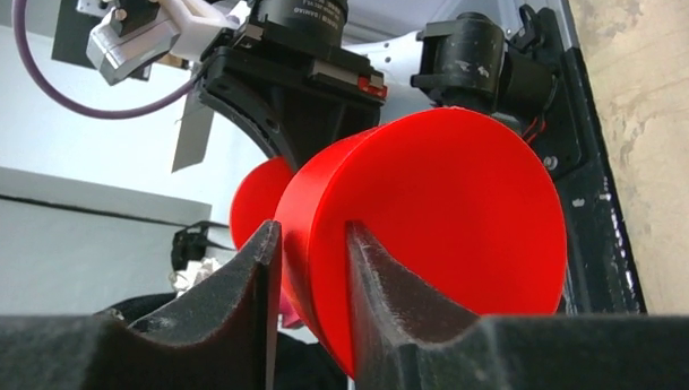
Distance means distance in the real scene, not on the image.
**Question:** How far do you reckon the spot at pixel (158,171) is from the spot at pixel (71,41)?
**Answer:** Estimated: 1630 mm.

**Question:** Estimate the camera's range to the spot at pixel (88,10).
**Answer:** Estimated at 1065 mm.

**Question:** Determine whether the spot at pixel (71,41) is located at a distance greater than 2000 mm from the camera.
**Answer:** no

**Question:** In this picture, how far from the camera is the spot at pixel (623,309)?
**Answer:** Somewhere near 409 mm.

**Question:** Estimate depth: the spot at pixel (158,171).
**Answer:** The camera is 2640 mm from the spot at pixel (158,171).

